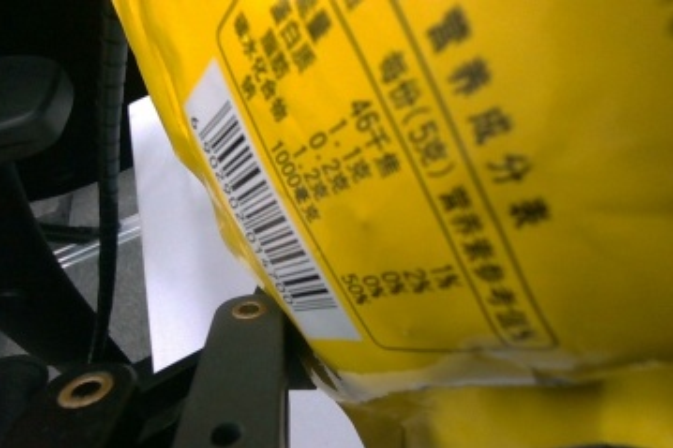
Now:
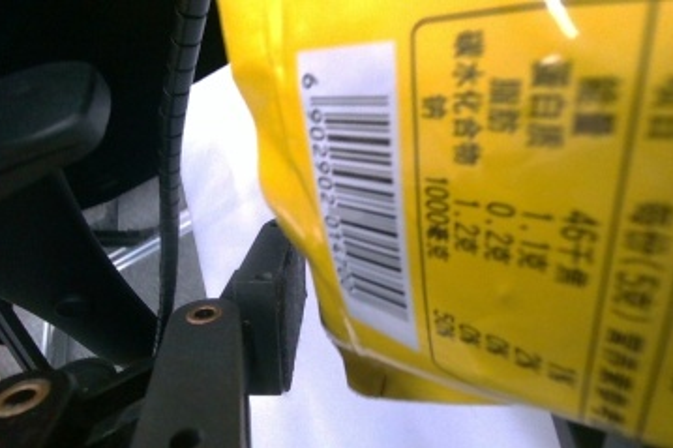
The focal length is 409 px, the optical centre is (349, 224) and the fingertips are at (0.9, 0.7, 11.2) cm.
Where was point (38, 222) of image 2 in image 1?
out of view
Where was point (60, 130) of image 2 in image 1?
[16, 125]
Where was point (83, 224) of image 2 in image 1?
[29, 216]
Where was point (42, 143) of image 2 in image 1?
out of view
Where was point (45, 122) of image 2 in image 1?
[0, 116]
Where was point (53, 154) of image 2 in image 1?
[5, 148]
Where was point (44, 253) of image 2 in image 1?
out of view
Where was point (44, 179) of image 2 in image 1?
out of view
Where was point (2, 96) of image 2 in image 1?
out of view
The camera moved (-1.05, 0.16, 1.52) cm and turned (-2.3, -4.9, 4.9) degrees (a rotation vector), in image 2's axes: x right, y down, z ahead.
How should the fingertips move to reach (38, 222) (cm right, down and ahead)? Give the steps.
In image 1: out of view, so can't triangulate
Depth: about 25.1 cm
Right of the camera: about -19.3 cm
Down from the camera: about -0.1 cm
Offset = (right, down, depth) - fingertips = (-19.3, -0.1, 25.1) - (0.9, 0.7, 11.2) = (-20.2, -0.8, 13.9) cm
Between the fingers? no
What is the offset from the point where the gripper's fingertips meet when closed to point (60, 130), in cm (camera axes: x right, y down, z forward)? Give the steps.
In image 1: (16, 125)
Lens distortion: small
Corrected for the turn = (16, 125) rotated by (2.3, 4.9, -4.9) degrees = (61, 140)
Parallax in y = 140 - 130 = 10 px
Pixels from centre = 140 - 224 = -84 px
Depth = (focal length * move down - pixels from centre * move ahead) / parallax = (409 * 0.16 - (-84) * 1.52) / 10 = (65.44 - (-127.68)) / 10 = 193.12 / 10 = 19.3 cm
Right of the camera: about -13.8 cm
Down from the camera: about -4.5 cm
Offset = (right, down, depth) - fingertips = (-13.8, -4.5, 19.3) - (0.9, 0.7, 11.2) = (-14.7, -5.2, 8.1) cm
Between the fingers? no
